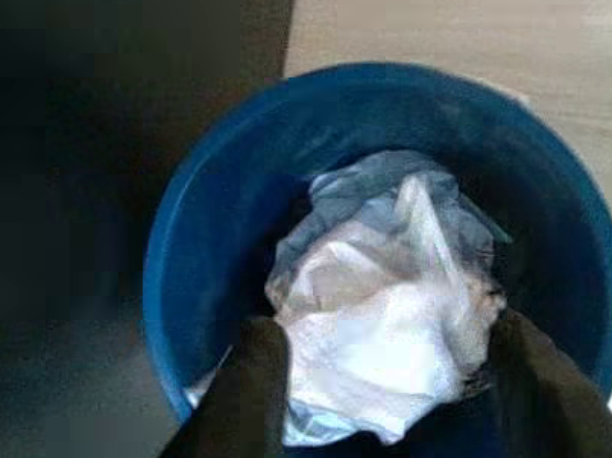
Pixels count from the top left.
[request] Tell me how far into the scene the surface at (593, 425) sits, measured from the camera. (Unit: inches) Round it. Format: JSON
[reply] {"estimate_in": 3}
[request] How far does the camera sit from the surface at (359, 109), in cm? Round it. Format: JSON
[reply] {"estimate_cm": 43}
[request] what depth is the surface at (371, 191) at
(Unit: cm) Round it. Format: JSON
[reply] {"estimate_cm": 50}
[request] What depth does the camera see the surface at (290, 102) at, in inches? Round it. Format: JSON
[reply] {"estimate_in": 15}
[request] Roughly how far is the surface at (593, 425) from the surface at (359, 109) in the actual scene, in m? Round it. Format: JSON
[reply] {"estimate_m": 0.37}
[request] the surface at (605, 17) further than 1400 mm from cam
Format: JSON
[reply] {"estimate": false}
